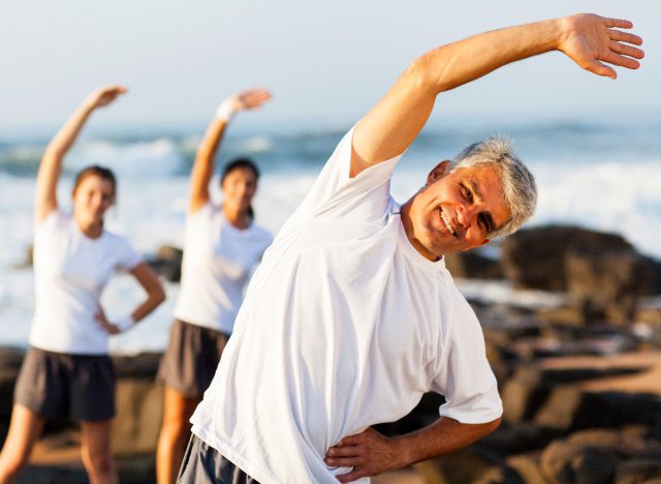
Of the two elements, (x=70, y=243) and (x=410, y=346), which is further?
(x=70, y=243)

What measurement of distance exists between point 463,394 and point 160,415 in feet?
15.8

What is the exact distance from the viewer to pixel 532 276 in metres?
18.7

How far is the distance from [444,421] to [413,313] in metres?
0.43

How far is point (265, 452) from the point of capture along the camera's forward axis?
2689mm

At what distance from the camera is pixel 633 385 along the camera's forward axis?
405 inches

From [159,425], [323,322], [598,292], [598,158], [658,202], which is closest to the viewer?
[323,322]

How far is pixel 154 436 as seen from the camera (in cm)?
742

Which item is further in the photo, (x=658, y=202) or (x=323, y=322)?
(x=658, y=202)

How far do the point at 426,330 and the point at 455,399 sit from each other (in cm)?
30

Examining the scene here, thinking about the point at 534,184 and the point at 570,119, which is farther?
the point at 570,119

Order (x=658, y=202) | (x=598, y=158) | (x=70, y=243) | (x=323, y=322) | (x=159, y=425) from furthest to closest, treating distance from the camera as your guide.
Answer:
(x=598, y=158), (x=658, y=202), (x=159, y=425), (x=70, y=243), (x=323, y=322)

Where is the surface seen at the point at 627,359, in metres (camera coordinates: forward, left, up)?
(11.97, -3.15, -1.24)

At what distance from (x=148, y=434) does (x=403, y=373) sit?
16.2 feet

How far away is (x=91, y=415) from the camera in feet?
17.7

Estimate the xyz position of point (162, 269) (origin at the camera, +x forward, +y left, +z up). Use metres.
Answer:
(17.19, 2.56, -0.42)

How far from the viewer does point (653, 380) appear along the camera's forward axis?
10594 millimetres

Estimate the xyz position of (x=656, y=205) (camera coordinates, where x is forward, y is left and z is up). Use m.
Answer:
(30.20, -8.72, 0.98)

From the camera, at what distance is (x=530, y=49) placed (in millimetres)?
2549

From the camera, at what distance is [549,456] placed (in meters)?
6.24

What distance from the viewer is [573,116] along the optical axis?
47312 millimetres

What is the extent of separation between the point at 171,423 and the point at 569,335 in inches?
324

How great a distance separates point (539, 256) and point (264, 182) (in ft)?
46.3
